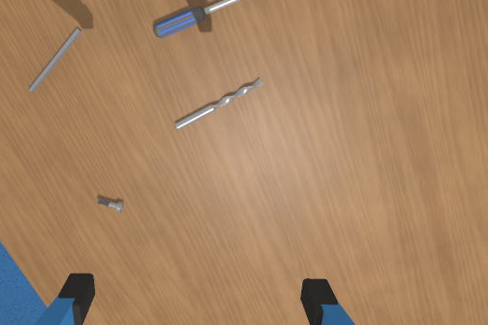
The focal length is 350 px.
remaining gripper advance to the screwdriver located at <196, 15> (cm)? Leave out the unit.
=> 21.2
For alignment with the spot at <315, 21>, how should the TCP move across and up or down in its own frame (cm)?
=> right 9.9; up 9.7
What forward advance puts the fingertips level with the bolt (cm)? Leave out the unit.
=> 22.1
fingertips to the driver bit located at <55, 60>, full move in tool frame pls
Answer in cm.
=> left 13.3; up 6.4; forward 22.4
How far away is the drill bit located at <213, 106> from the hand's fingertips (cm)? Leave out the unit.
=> 22.0
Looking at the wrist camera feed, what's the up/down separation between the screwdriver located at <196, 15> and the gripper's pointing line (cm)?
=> up 10.2
